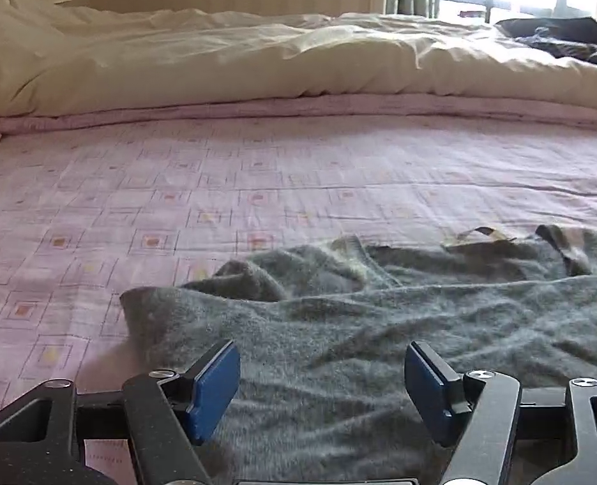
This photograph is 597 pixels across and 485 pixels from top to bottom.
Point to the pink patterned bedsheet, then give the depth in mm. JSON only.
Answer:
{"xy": [265, 187], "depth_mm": 437}

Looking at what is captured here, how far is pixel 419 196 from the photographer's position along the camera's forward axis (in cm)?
41.3

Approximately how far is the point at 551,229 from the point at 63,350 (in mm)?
359

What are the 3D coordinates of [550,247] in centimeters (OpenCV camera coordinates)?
(19.5, 0.4, 33.3)

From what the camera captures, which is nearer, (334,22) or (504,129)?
(504,129)

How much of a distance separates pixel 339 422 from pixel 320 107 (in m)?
0.534

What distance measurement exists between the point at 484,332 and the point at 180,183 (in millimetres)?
312

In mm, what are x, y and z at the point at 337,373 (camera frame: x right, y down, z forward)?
(18, 61, 216)

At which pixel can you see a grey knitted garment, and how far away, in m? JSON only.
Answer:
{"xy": [457, 328], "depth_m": 0.244}

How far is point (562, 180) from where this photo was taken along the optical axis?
464mm

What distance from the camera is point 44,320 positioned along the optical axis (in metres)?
0.260

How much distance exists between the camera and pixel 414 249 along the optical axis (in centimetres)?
32.4

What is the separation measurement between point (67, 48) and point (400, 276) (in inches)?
26.74

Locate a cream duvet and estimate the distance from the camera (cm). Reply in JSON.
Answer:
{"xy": [297, 66], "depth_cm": 63.5}

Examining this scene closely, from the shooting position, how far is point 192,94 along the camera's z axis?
0.626 metres

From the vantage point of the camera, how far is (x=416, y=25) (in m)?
1.107

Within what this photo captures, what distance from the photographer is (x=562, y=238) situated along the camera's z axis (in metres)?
0.337

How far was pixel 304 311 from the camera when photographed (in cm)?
25.6

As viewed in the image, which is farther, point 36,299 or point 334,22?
point 334,22
